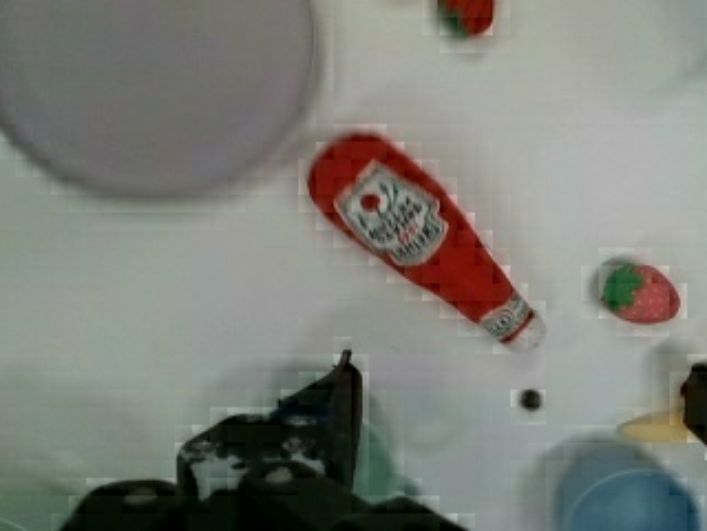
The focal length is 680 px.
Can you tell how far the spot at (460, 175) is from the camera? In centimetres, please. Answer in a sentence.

The camera is 50.9 cm from the spot at (460, 175).

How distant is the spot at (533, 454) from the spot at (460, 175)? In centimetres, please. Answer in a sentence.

My estimate is 21.0 cm.

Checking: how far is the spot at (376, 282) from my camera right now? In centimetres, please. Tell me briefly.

Looks like 50.5 cm.

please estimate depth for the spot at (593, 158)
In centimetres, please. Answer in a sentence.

I'd say 50.3 cm.

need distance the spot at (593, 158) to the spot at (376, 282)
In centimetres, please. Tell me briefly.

approx 18.7 cm

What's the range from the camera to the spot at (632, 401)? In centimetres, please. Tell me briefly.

Estimated at 48.5 cm.

